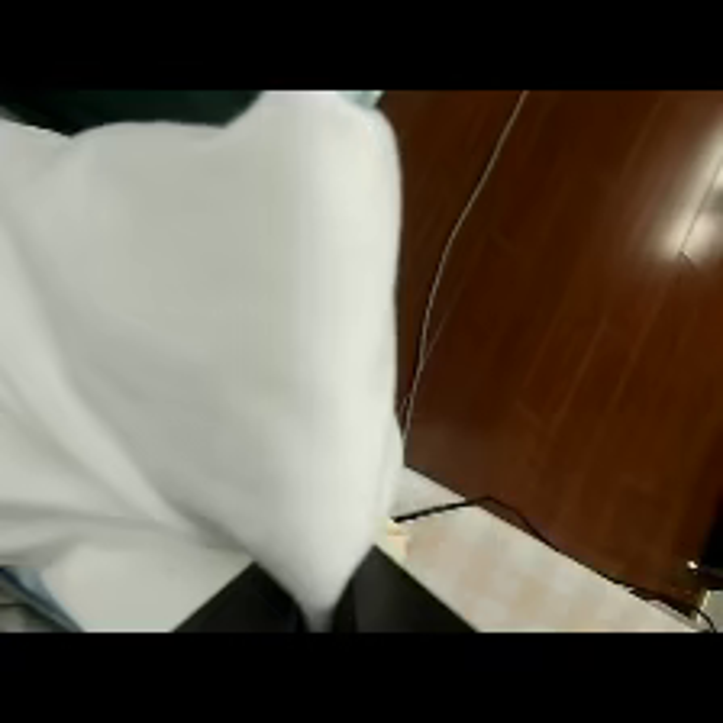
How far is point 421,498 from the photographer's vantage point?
0.645 metres
